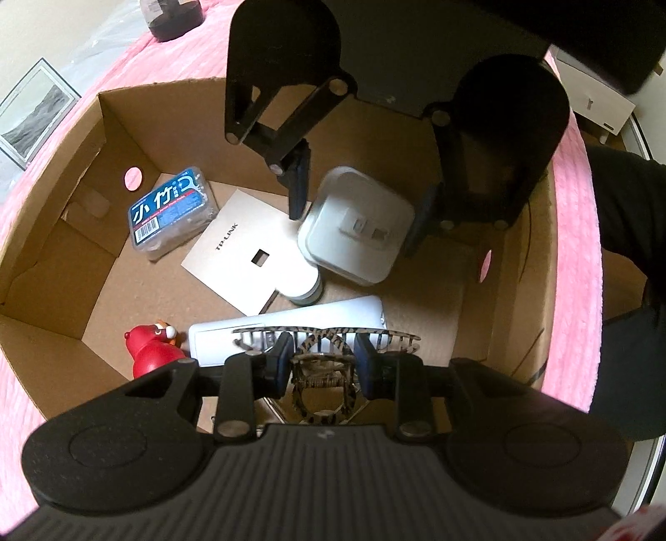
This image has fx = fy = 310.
depth of the adapter at <358, 225> (inches) = 7.5
viewer distance to the pink cover at <579, 233> (inches) = 8.8
distance between the pink cover at <579, 233> and the adapter at <358, 225> (inches) = 8.6
viewer distance to the point at <240, 285> (inches) = 9.1
depth order the point at <373, 447> vs the point at <365, 320> - farther = point at <365, 320>
the point at <362, 104> → the point at <531, 441> length (inches) = 6.1
depth diff the point at <315, 132> - the point at <362, 104> (inches) = 1.3
